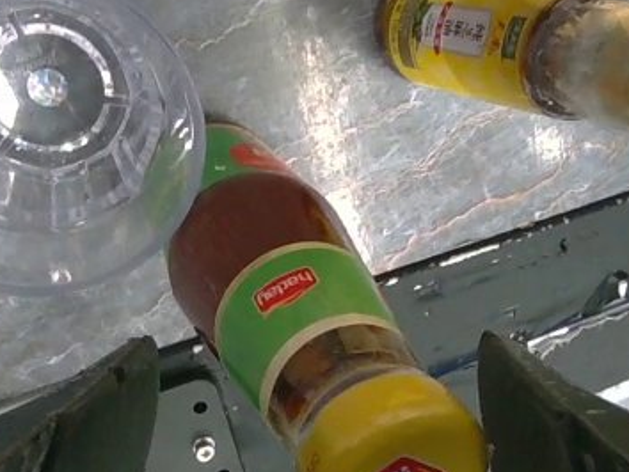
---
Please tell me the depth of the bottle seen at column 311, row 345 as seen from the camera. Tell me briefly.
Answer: The camera is 13.3 centimetres from the bottle seen at column 311, row 345.
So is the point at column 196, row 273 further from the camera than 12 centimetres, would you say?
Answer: yes
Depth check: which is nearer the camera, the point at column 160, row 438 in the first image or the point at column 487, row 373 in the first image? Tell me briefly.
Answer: It's the point at column 487, row 373 in the first image.
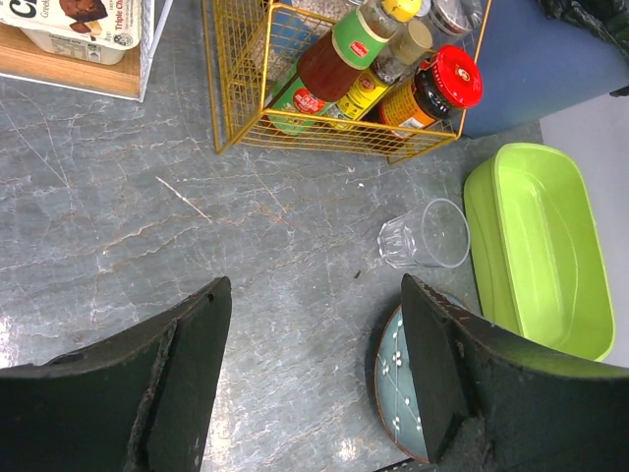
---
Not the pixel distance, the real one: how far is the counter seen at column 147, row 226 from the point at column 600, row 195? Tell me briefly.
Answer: The distance is about 81.5 centimetres.
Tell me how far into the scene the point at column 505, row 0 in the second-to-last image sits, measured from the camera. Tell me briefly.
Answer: 20.7 centimetres.
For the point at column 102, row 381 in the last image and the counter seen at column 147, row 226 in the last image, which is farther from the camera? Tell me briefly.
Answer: I think the counter seen at column 147, row 226 in the last image.
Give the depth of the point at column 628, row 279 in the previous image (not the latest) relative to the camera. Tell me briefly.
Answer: 37.2 centimetres from the camera.
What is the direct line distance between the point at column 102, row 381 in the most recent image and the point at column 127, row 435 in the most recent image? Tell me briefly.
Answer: Straight line: 1.5 centimetres.
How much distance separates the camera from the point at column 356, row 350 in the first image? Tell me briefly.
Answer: Estimated at 12.9 centimetres.
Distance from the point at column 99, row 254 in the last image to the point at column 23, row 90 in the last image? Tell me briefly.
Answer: 15.5 centimetres or so.
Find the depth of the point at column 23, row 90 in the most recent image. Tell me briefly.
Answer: That's 33.2 centimetres.
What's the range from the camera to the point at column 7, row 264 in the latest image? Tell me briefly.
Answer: Depth: 30.5 centimetres.
